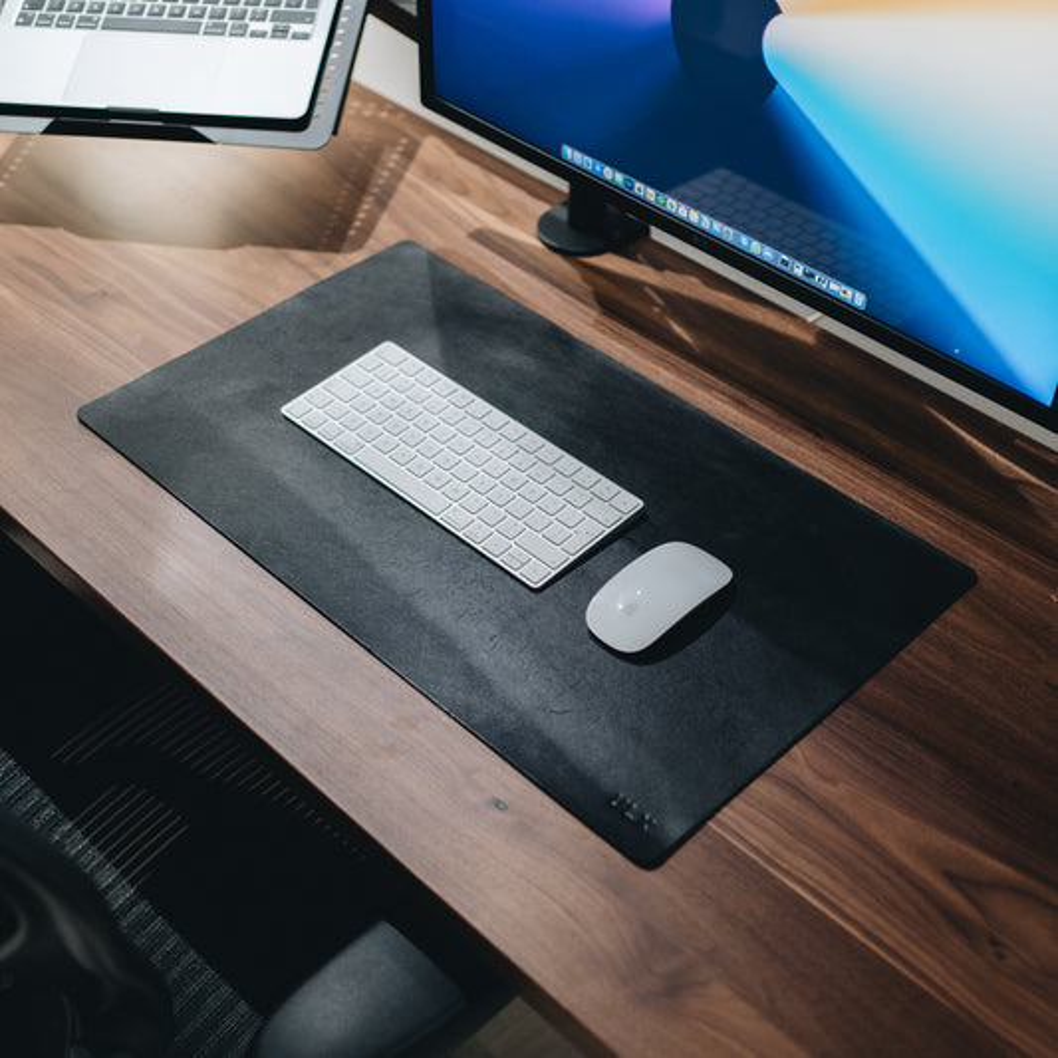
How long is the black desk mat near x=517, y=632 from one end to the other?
0.59 m
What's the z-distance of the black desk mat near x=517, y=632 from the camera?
1.35 m
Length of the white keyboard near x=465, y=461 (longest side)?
0.26 m
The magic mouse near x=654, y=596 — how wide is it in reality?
0.06 m
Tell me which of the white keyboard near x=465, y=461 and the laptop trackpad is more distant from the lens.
the laptop trackpad
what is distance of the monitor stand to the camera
1.67 m
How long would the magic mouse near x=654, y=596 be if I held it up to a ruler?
0.11 m
